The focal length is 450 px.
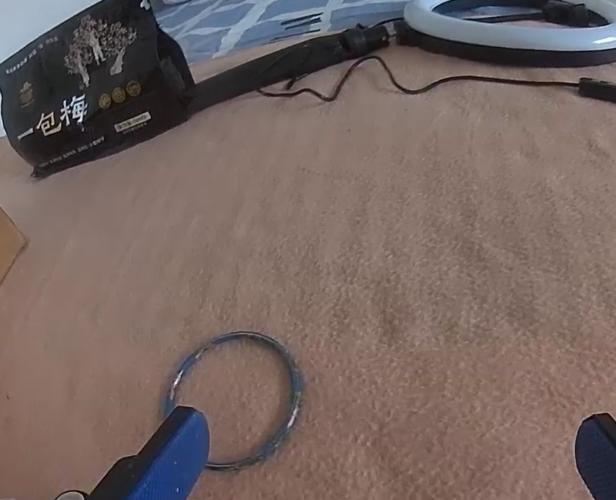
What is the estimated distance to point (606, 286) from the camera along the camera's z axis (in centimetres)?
17.7

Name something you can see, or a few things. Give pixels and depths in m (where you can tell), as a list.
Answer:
- black snack bag [94, 82]: 0.408 m
- ring light [516, 23]
- bangle [296, 377]

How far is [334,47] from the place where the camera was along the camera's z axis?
406mm

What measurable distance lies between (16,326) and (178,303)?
0.167 m

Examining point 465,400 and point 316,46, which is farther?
point 316,46

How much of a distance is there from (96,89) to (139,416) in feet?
1.152

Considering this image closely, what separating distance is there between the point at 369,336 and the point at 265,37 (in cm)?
52.4

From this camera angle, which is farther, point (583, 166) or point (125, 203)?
point (125, 203)

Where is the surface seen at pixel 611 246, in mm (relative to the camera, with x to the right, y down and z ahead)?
(154, -4, 189)

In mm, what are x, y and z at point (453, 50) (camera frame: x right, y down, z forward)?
(125, -186, 362)

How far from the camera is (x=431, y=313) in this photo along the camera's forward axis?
0.199 m

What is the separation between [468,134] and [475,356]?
6.60 inches

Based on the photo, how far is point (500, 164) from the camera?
25.3 cm

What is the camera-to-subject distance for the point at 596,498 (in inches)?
3.03

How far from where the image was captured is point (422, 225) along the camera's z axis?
23.7cm

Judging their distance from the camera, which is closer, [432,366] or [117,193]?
[432,366]

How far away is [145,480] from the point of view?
8.0cm

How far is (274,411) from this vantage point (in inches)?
7.43
